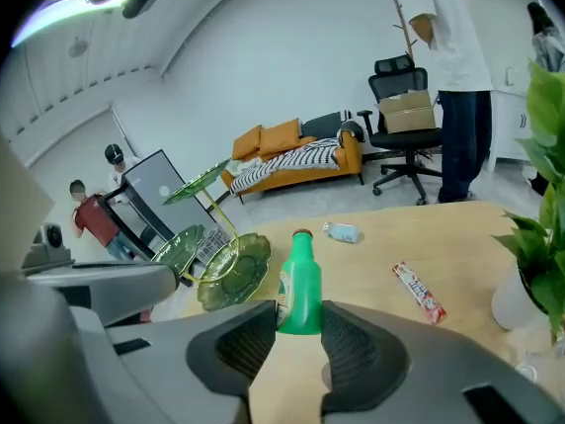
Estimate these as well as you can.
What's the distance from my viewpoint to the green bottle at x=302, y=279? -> It's roughly 11.0 cm from the lens.
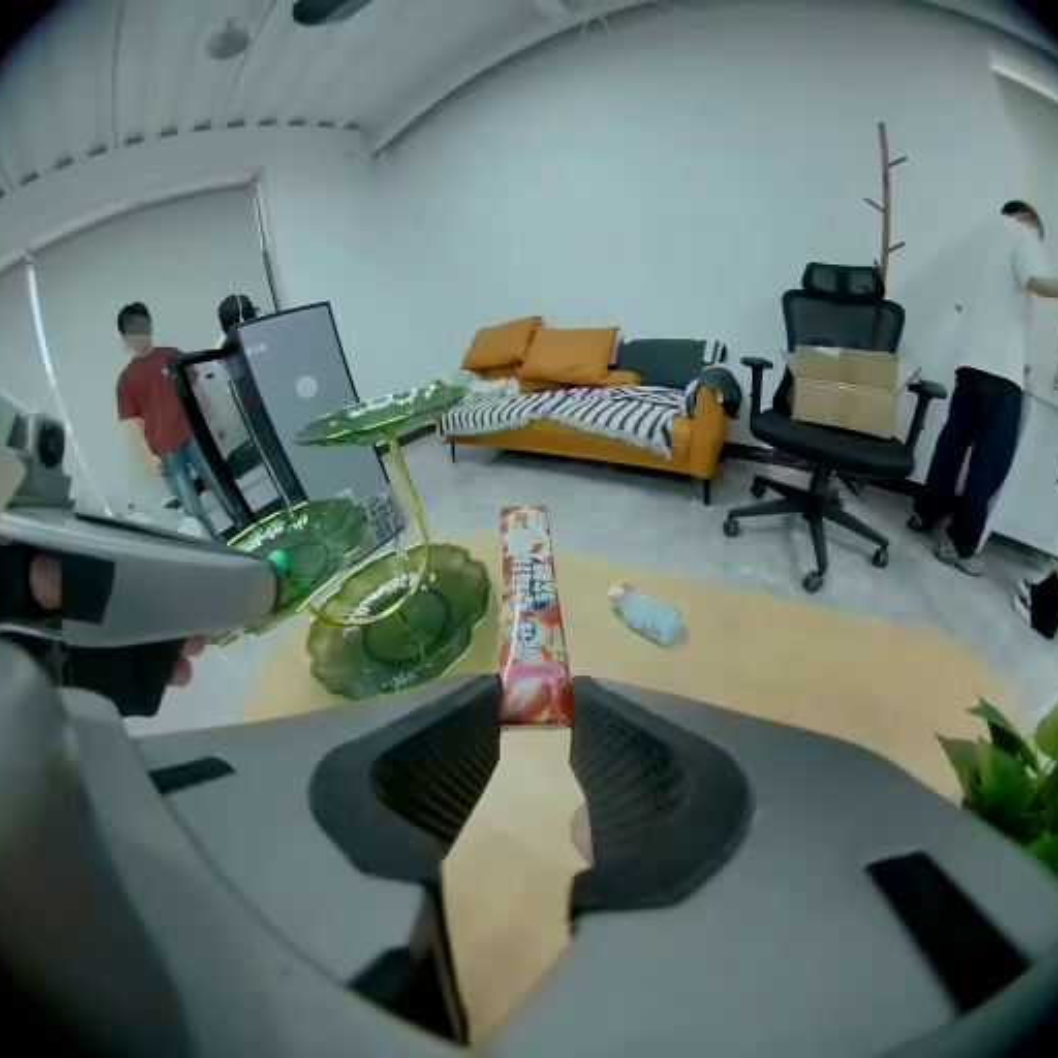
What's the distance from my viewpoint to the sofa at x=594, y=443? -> It's roughly 140.6 cm from the lens.
